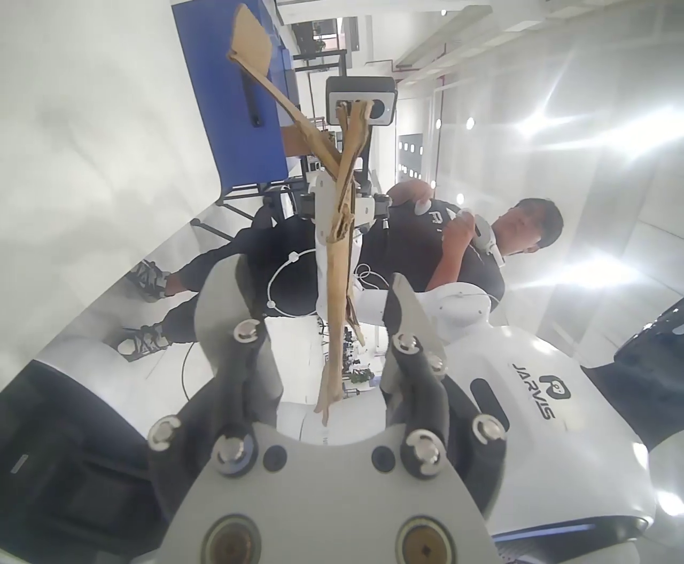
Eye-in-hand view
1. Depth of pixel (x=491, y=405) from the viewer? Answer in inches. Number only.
12.0
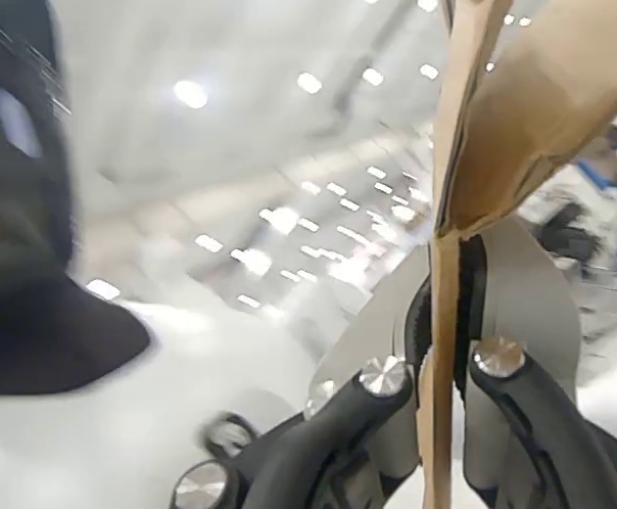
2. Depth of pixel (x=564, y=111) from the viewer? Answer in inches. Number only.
3.4
